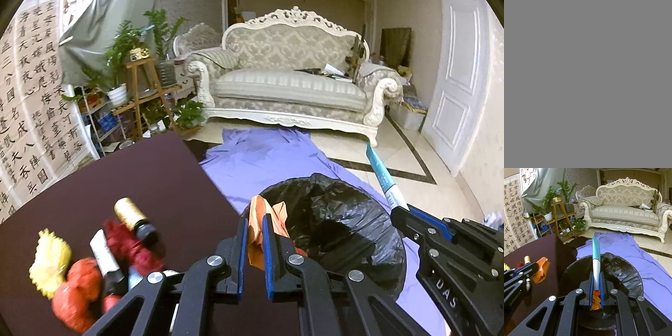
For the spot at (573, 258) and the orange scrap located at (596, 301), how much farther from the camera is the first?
0.438m farther.
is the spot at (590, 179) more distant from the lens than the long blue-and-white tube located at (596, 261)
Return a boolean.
true
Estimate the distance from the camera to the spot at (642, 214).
Depth: 1.072m.
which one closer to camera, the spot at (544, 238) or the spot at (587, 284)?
I'd say the spot at (587, 284).
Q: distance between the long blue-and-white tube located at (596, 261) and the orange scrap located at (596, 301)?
I get 0.058m.
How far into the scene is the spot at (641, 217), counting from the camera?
Maybe 1.099m.
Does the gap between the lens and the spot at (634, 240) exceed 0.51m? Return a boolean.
true
